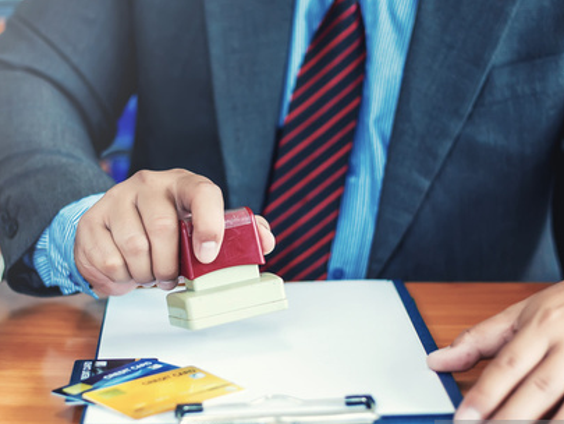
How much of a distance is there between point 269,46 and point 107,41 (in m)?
0.23

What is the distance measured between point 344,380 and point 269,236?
0.13m

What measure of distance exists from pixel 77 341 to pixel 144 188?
148 millimetres

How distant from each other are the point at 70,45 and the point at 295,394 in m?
0.68

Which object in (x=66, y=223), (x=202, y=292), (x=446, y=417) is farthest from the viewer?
(x=66, y=223)

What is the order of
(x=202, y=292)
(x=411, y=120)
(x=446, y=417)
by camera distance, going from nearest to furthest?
1. (x=446, y=417)
2. (x=202, y=292)
3. (x=411, y=120)

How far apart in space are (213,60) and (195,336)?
0.48 metres

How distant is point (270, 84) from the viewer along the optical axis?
40.0 inches

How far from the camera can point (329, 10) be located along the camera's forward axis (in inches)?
39.9

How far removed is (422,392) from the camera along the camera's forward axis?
1.76ft

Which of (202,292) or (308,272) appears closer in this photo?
(202,292)

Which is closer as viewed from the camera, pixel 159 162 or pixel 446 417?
pixel 446 417

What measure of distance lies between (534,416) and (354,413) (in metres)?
0.11

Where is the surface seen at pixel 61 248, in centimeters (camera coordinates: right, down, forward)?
(-20, 3, 73)

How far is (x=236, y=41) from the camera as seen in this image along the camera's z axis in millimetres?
1018

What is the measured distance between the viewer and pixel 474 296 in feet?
2.67

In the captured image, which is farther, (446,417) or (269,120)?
(269,120)

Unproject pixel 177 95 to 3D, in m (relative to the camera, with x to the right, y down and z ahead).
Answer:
(-0.14, -0.16, 1.09)

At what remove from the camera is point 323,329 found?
657 mm

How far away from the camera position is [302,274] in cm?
103

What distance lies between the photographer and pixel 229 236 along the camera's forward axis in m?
0.60

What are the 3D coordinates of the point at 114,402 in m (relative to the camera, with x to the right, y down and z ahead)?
(-0.10, 0.12, 0.50)

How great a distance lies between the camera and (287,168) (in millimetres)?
1016
